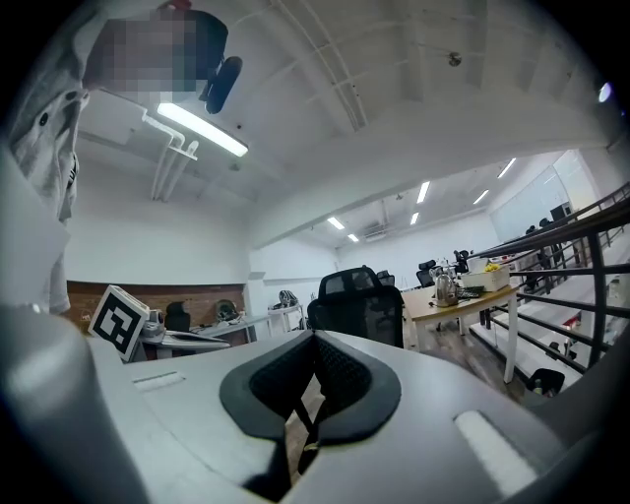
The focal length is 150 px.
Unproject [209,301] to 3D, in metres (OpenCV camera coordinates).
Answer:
(-1.893, 0.797, 2.276)

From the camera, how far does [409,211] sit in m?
5.045

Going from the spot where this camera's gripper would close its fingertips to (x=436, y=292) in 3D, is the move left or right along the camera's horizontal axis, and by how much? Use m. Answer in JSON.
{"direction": "right", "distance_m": 0.887}

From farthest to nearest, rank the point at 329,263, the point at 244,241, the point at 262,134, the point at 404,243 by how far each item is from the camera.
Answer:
the point at 329,263, the point at 404,243, the point at 244,241, the point at 262,134

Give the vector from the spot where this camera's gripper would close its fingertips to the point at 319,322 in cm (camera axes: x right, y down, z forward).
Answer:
(3.1, 31.7, 69.6)

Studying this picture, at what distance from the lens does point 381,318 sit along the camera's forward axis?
715mm

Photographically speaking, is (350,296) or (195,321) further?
(195,321)

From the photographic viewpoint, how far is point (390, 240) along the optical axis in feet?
17.688

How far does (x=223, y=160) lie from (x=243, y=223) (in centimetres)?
147.7

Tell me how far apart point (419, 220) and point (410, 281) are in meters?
2.300

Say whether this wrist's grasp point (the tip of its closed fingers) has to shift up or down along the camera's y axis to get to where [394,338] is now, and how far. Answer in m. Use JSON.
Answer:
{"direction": "down", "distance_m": 0.362}

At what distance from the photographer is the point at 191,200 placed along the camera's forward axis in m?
2.230

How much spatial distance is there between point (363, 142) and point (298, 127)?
1.072 meters

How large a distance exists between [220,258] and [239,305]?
1031 mm

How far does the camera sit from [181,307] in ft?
4.584

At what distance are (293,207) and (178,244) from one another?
2085 millimetres

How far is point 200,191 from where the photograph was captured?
7.641 ft

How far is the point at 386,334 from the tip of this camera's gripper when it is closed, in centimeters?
76.4

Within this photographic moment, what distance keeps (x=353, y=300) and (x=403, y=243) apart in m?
5.415

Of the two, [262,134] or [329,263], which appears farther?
[329,263]

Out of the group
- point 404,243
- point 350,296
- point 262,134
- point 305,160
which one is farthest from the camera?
point 404,243

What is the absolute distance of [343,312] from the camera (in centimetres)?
78.7

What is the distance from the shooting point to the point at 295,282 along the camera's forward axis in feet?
14.965

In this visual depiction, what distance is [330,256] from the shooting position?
666.2cm

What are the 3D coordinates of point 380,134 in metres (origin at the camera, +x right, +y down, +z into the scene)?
(1.042, -1.964, 1.870)

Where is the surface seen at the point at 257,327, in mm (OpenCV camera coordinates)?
(-1171, 1423, 2747)

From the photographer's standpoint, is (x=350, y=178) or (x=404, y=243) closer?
(x=350, y=178)
